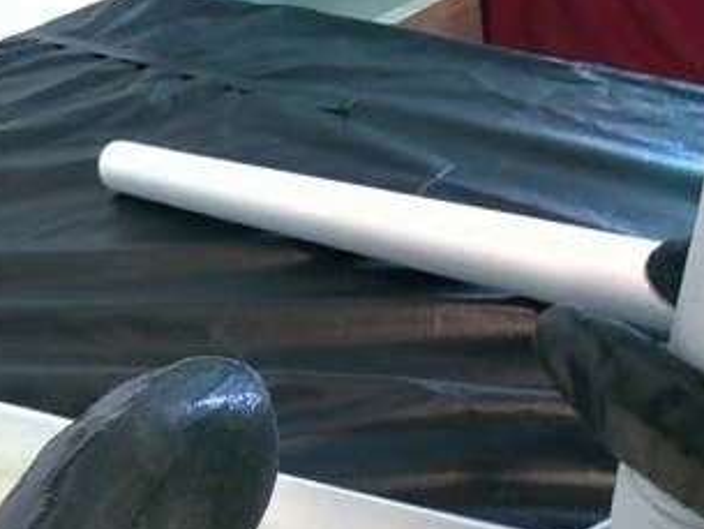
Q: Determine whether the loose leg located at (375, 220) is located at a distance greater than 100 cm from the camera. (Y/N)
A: N.
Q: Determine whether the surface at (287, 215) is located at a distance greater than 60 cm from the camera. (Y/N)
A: N.
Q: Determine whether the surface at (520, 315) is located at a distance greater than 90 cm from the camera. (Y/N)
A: N.
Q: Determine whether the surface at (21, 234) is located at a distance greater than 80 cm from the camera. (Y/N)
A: N.
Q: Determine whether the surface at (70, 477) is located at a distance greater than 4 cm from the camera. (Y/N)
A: Y.
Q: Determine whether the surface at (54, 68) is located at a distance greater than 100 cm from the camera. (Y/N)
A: N.
